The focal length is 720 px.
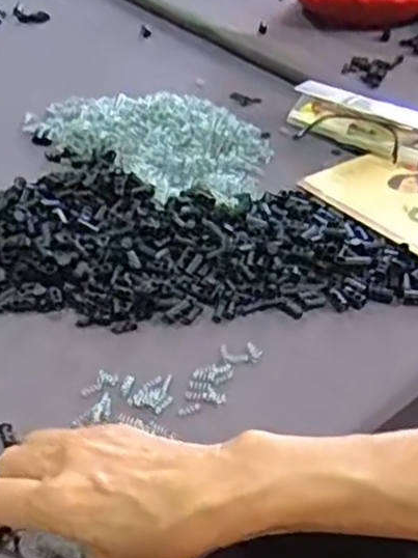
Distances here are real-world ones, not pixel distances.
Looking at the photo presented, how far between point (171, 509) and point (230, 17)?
0.814 meters

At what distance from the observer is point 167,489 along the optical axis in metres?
0.317

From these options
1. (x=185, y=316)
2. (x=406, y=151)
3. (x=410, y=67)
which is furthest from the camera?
(x=410, y=67)

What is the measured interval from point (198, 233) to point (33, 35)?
555mm

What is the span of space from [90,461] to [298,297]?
23.0cm

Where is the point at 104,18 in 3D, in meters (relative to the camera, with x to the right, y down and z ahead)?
(-0.134, -0.342, 1.005)

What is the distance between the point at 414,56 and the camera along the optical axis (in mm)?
801

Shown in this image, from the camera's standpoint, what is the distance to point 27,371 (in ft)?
1.568

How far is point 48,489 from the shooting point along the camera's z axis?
1.045 ft

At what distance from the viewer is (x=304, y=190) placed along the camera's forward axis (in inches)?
24.31

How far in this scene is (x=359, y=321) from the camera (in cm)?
49.9

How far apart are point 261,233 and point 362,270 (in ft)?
0.283

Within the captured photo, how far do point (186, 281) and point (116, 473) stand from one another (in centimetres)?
22.4

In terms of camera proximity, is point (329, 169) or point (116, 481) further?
point (329, 169)

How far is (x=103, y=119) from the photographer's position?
729 millimetres

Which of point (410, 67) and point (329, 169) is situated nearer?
point (329, 169)

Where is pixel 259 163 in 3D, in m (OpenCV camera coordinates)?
(0.048, -0.106, 0.673)

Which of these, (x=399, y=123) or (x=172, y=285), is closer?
(x=172, y=285)

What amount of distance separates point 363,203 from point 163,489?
351 millimetres

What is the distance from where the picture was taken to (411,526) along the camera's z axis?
0.302 metres

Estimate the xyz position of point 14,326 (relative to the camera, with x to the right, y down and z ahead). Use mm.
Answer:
(-134, 34, 518)

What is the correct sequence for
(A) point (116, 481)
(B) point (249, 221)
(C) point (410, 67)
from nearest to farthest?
(A) point (116, 481) → (B) point (249, 221) → (C) point (410, 67)

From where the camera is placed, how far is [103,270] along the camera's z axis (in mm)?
538
